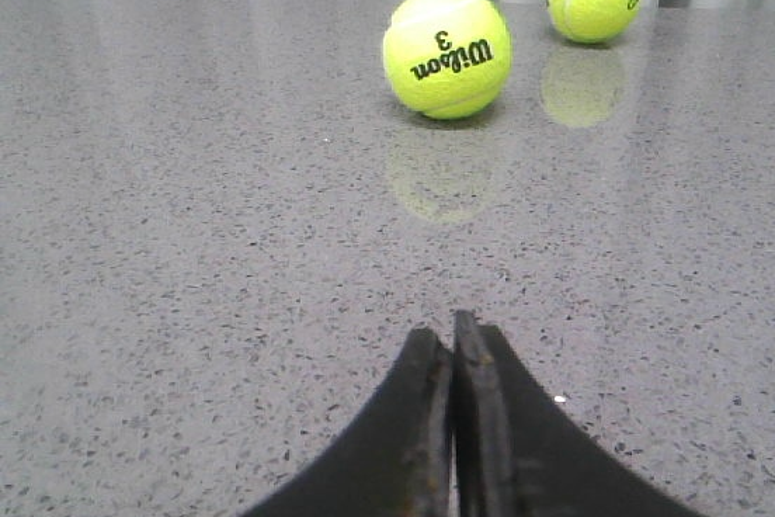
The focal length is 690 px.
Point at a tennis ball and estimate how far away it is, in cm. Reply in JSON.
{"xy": [447, 40], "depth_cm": 34.2}
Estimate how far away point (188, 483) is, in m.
0.169
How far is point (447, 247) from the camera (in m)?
0.263
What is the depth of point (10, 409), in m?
0.189
